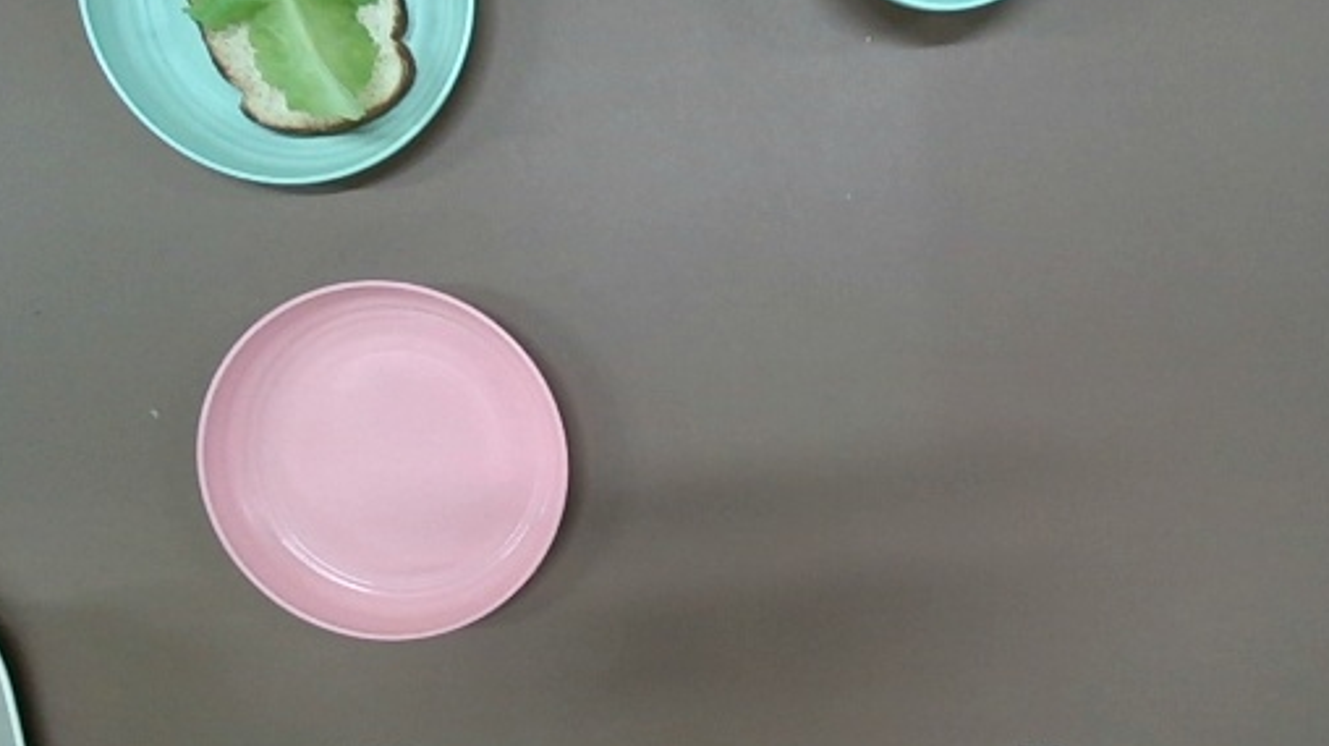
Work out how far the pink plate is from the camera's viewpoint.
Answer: 56.8 cm
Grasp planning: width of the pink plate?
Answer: 19.8 cm
